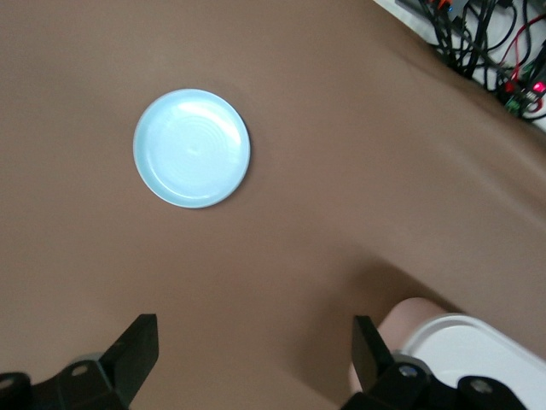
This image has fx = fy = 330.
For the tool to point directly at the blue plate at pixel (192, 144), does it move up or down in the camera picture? up
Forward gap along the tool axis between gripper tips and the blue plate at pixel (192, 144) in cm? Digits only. 38.2
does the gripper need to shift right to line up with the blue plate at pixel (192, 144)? Nope.
